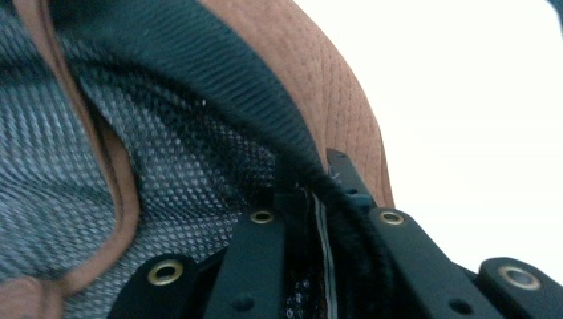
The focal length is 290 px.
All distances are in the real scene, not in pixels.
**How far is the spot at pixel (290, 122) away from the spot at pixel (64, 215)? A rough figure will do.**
9 cm.

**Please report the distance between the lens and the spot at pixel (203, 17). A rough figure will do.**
10 cm.

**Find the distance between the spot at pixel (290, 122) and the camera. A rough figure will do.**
9 cm.

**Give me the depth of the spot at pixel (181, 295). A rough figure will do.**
5 cm.

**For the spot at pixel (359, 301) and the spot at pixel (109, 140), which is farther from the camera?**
The spot at pixel (109, 140).

